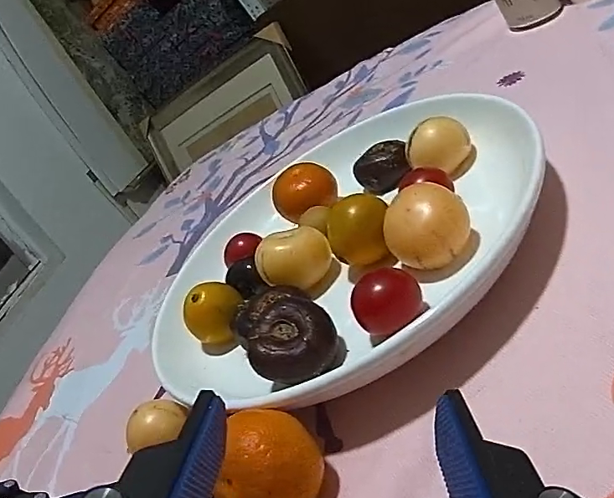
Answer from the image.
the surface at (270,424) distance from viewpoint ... 182 millimeters
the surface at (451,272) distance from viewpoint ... 237 millimeters
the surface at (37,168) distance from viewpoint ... 1500 millimeters
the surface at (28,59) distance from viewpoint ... 1514 millimeters
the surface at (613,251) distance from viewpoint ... 189 millimeters
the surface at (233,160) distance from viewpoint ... 704 millimeters
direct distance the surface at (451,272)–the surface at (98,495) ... 194 millimeters
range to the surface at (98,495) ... 76 millimeters
